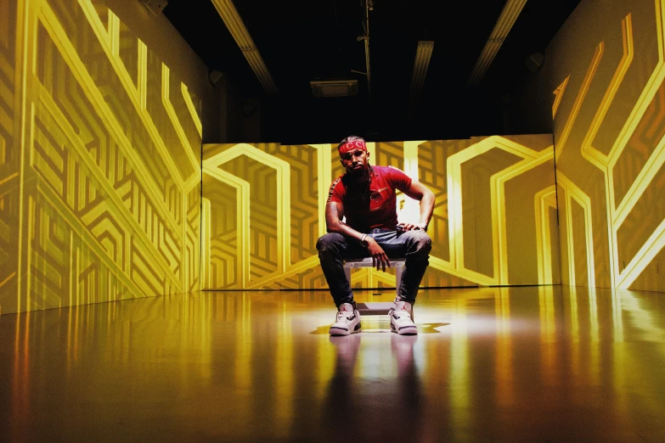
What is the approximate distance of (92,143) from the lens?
189 inches

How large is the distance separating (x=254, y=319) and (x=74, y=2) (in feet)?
9.72

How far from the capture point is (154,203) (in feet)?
19.7

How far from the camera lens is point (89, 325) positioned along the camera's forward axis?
3.03m

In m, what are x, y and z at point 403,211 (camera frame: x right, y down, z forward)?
(0.88, -0.12, 7.45)

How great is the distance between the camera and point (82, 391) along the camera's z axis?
141cm

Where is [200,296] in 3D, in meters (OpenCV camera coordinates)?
(-1.36, 0.77, 6.20)

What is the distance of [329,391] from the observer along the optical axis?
1373 millimetres

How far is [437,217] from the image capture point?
745 cm

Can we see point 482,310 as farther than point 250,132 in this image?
No

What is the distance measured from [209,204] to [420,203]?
499cm

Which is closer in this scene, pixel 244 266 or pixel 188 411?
pixel 188 411

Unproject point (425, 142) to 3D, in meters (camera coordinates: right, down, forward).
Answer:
(1.17, -0.99, 7.51)

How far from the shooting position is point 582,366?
5.44ft

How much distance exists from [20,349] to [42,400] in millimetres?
920

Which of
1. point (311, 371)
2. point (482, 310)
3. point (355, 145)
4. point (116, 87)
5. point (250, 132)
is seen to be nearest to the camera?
point (311, 371)

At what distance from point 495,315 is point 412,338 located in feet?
3.75

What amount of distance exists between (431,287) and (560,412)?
6.33 metres

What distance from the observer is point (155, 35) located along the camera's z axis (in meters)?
6.30

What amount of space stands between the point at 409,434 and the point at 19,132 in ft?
11.9

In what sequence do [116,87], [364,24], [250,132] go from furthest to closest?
1. [250,132]
2. [364,24]
3. [116,87]

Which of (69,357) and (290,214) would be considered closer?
(69,357)

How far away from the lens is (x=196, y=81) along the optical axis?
7.68 meters
